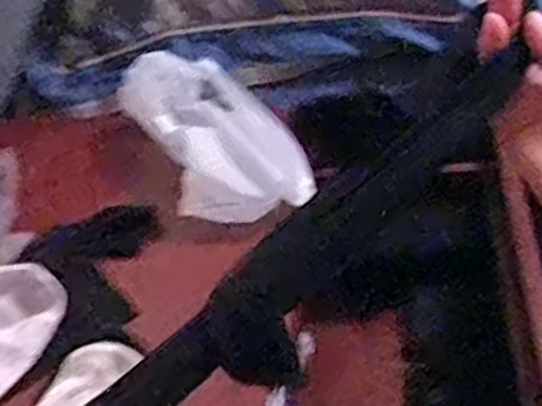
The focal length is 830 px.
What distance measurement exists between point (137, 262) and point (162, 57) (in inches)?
7.58

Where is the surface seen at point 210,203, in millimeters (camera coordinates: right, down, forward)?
(-46, -1, 688)

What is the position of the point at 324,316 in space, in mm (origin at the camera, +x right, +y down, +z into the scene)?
(53, 105, 791)

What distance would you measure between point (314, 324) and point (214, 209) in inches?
6.64

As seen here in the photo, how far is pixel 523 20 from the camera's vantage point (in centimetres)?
41.0

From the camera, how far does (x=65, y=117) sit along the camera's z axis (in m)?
0.879

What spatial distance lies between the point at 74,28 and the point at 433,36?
0.374 m

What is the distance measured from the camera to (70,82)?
87.3 centimetres

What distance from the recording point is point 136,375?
0.586 m

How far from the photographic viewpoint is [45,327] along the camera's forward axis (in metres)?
0.646

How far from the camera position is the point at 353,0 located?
32.59 inches

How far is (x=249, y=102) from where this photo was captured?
759 mm

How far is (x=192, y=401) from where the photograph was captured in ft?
1.904

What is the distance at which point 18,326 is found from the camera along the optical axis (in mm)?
638

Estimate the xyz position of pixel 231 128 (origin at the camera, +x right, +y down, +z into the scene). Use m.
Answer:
(-0.031, -0.064, 0.703)
